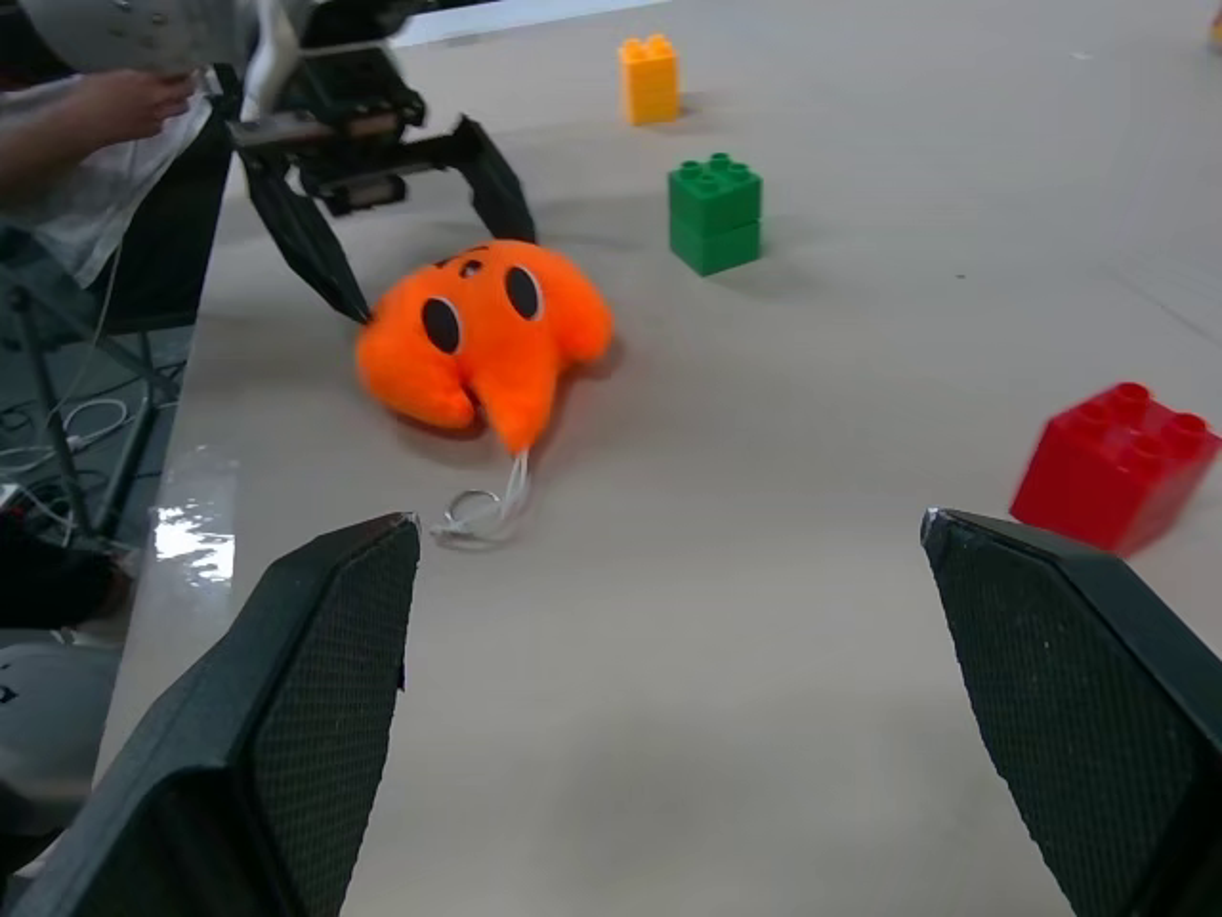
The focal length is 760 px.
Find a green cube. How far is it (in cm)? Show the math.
Position in the image: (718, 191)
Edge pixels: (669, 198), (760, 188)
Size in the image = √((760 - 669)² + (198 - 188)²) = 92 px
True size ≈ 3.9 cm
Depth = focal length · true size / size in the image = 760 · 3.9 / 92 = 32.2 cm
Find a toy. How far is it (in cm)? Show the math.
Position in the image: (1117, 467)
Edge pixels: (1044, 433), (1182, 508)
Size in the image = √((1182 - 1044)² + (508 - 433)²) = 157 px
True size ≈ 4.3 cm
Depth = focal length · true size / size in the image = 760 · 4.3 / 157 = 20.8 cm
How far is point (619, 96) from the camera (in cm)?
50.7
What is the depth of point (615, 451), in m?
0.258
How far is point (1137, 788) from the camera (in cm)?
6.3
